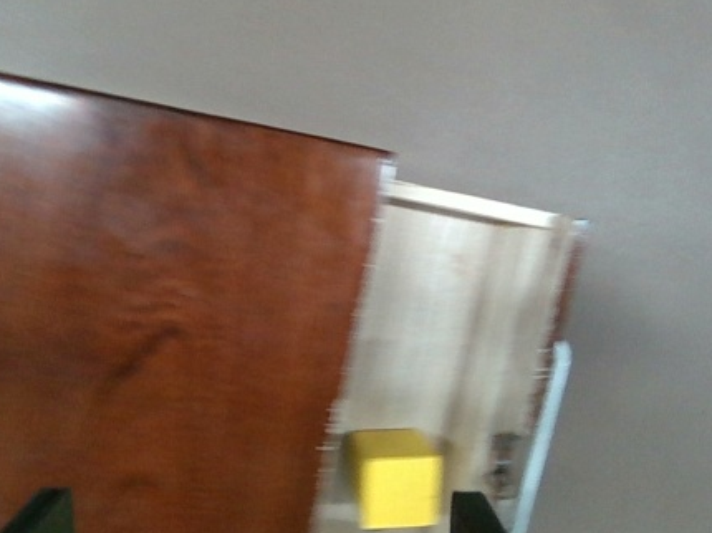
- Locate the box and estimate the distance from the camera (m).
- 100,360, 0.336 m
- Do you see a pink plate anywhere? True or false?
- False
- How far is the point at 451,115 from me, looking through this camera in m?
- 0.570 m
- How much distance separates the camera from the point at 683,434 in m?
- 0.651 m
